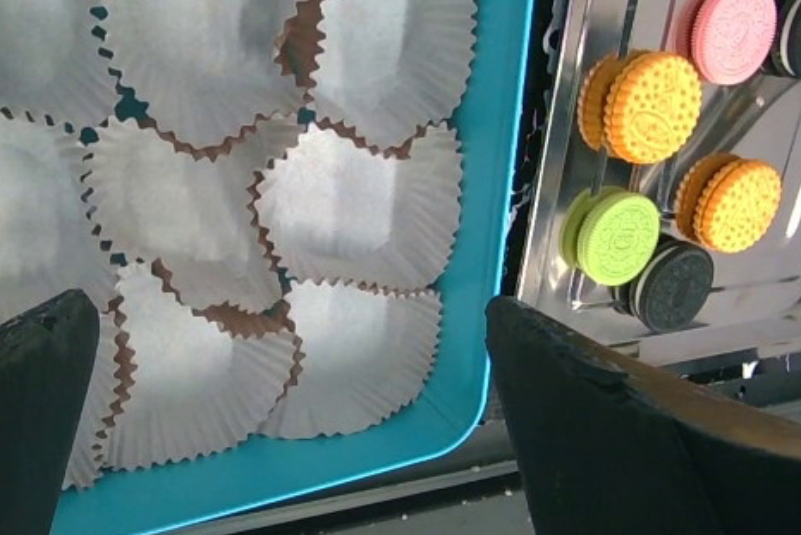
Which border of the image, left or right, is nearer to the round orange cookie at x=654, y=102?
right

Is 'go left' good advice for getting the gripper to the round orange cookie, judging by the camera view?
no

